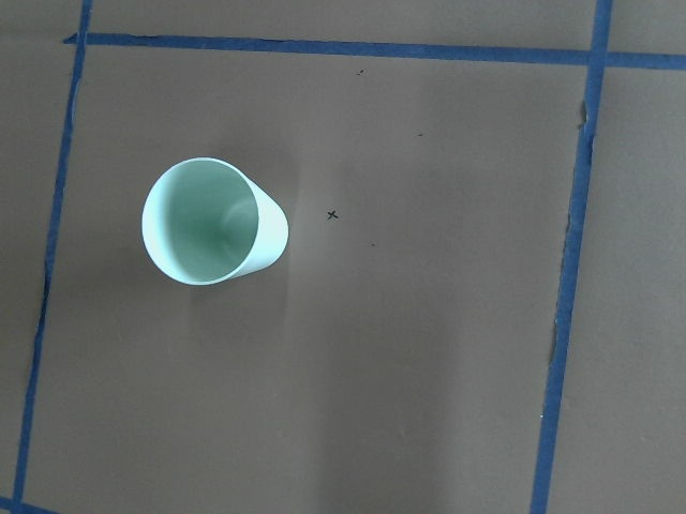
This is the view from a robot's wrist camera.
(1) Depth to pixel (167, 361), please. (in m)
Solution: 0.384 metres
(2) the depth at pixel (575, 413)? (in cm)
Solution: 32.2 centimetres
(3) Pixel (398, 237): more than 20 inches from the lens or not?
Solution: no
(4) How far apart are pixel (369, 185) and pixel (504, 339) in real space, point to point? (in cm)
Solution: 14.1 centimetres
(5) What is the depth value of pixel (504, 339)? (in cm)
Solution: 33.3 centimetres
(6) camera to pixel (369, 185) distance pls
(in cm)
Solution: 35.6 centimetres
